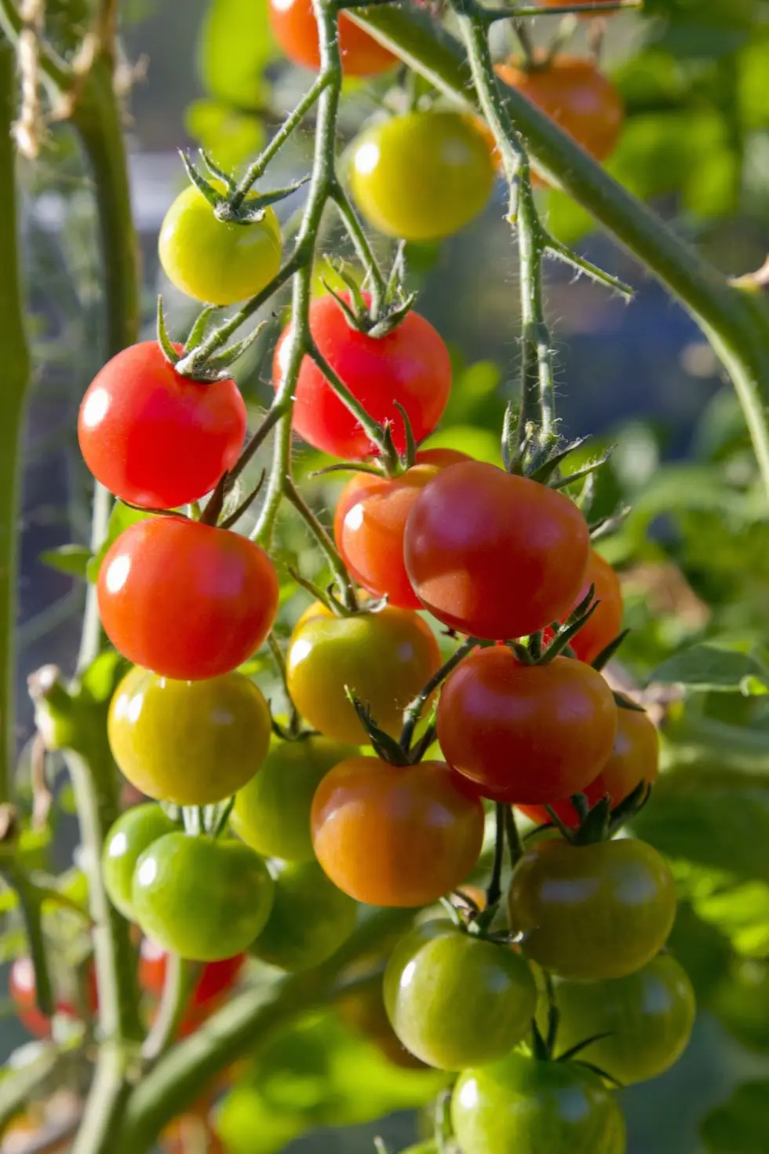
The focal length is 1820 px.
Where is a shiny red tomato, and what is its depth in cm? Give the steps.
Position in the image: (186, 598)
Edge pixels: (98, 582), (273, 614)
Size in the image = √((273 - 98)² + (614 - 582)²) = 178 px
Real size ≈ 3.3 cm
Distance = focal length · real size / size in the image = 1820 · 3.3 / 178 = 33.7 cm
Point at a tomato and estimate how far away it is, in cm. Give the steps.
Position in the image: (493, 550)
Edge pixels: (408, 516), (579, 587)
Size in the image = √((579 - 408)² + (587 - 516)²) = 185 px
Real size ≈ 3.3 cm
Distance = focal length · real size / size in the image = 1820 · 3.3 / 185 = 32.5 cm
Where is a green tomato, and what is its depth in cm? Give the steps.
Position in the image: (188, 735)
Edge pixels: (107, 729), (269, 741)
Size in the image = √((269 - 107)² + (741 - 729)²) = 162 px
Real size ≈ 3.3 cm
Distance = focal length · real size / size in the image = 1820 · 3.3 / 162 = 37.1 cm
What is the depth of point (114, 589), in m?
0.34
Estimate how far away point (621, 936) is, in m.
0.36
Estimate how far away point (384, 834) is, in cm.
35.1
